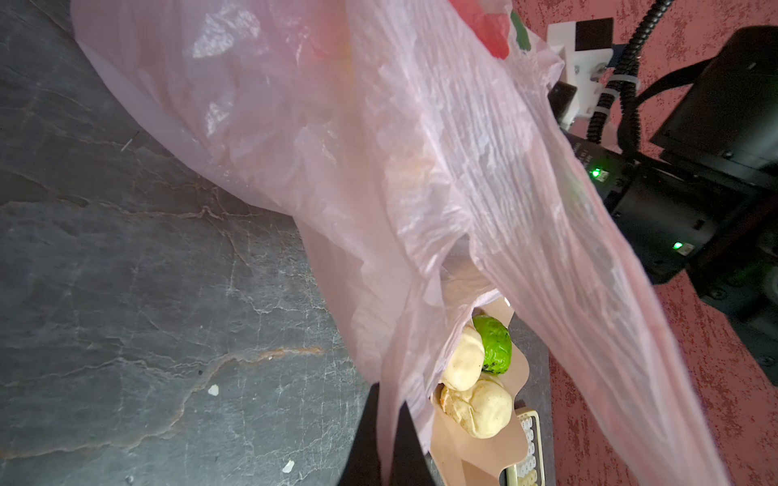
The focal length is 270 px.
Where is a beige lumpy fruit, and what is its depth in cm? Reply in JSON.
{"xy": [479, 407], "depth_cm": 29.8}
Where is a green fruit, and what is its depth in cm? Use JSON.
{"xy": [498, 346], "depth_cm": 33.5}
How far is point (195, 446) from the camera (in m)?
0.16
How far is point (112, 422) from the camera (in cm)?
14.1
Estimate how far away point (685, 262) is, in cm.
16.6
